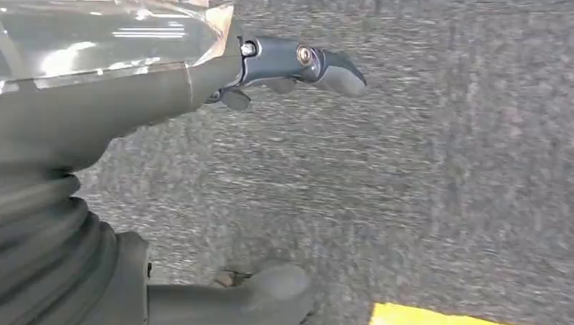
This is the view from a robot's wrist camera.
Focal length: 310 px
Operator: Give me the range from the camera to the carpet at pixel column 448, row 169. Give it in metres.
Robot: 0.252 m
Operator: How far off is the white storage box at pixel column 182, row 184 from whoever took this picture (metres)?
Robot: not visible
